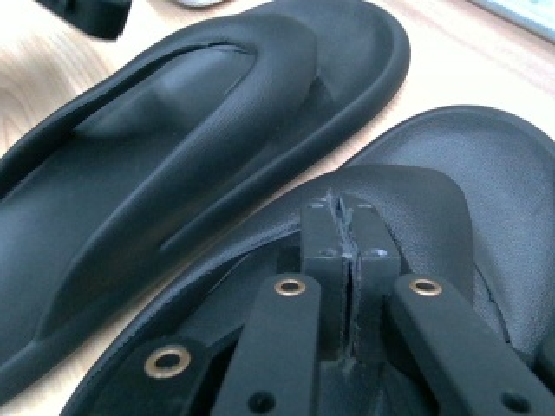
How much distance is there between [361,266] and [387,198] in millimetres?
63

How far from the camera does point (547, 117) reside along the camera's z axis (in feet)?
0.54

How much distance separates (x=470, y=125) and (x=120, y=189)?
15.9 cm

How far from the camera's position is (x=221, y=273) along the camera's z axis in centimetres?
13.1

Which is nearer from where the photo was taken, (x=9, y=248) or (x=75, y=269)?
(x=75, y=269)

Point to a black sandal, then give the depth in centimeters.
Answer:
(536, 226), 12.0 centimeters

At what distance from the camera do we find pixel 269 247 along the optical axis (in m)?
0.13

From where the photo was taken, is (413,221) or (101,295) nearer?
(413,221)

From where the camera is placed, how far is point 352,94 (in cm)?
17.5

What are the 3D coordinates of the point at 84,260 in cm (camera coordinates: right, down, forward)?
(-7.0, 1.9, 14.2)

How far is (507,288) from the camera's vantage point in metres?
0.12

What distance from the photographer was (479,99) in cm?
17.8

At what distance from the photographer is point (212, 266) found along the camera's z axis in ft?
0.43

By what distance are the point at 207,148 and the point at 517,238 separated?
0.11 m

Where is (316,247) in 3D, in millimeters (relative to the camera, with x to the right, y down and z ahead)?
(9, 8, 81)

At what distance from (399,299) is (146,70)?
0.14 metres

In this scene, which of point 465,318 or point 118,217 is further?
point 118,217

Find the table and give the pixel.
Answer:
(493, 70)

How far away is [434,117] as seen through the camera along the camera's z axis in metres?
0.16
